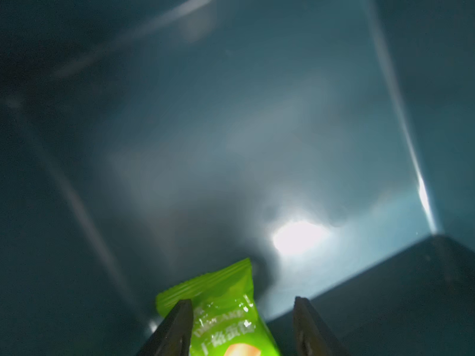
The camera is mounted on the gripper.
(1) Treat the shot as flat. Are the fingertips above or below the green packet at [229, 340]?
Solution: Above.
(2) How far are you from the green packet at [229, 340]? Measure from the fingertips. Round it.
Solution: 0.04 metres.
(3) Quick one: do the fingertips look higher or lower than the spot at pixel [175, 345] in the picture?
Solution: Higher.
